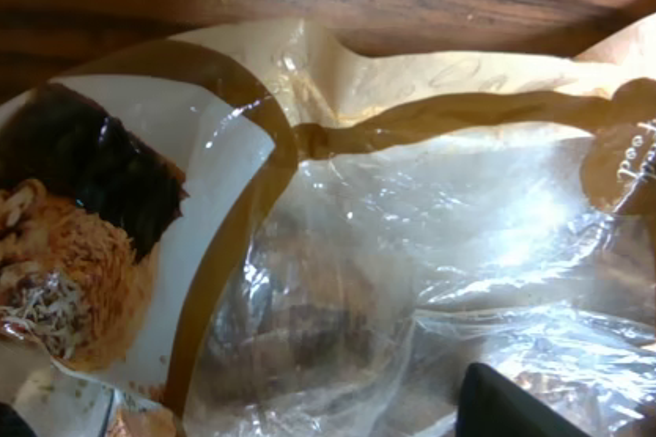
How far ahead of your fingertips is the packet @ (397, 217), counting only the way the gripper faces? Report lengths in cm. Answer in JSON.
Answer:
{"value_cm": 0.7}
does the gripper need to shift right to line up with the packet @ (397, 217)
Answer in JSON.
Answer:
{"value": true}
